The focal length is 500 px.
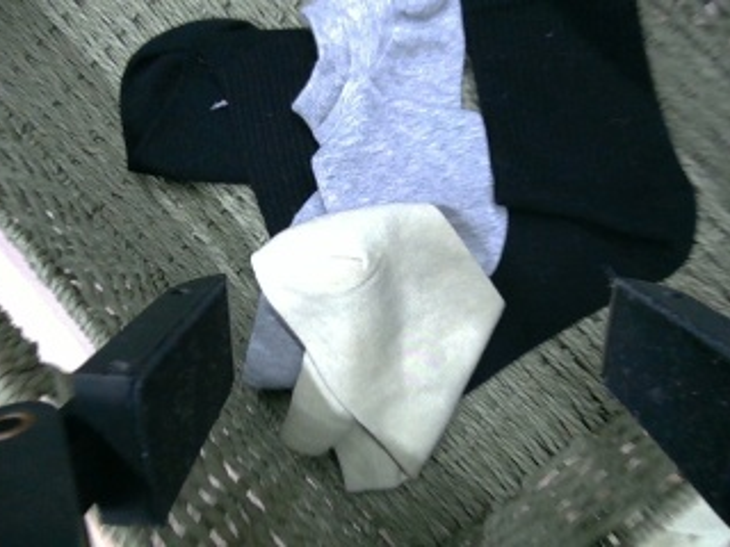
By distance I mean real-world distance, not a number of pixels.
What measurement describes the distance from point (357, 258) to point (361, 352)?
37 mm

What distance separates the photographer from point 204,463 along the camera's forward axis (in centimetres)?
16.3

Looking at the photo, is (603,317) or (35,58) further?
(35,58)

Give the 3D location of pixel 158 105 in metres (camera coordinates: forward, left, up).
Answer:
(0.226, 0.094, 0.076)

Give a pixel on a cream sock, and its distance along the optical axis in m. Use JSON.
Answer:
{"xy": [384, 331], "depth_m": 0.192}

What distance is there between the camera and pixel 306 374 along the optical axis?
19.8 centimetres

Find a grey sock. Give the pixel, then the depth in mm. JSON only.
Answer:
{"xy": [395, 126], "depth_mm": 206}

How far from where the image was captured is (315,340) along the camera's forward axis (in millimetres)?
190

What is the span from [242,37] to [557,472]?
0.763 ft

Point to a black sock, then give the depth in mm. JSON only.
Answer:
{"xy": [578, 147], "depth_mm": 207}

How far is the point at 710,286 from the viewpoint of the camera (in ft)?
0.680

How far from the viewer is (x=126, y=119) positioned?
0.750 feet

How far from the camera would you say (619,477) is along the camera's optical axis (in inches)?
6.82

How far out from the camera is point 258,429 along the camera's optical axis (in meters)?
0.212

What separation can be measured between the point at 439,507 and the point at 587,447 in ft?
0.234

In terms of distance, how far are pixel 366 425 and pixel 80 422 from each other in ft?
0.475

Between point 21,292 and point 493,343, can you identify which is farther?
point 493,343

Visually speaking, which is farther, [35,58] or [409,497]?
[35,58]

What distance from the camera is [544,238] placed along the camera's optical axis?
8.30 inches

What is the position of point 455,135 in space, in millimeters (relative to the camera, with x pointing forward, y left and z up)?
(210, -38, 59)
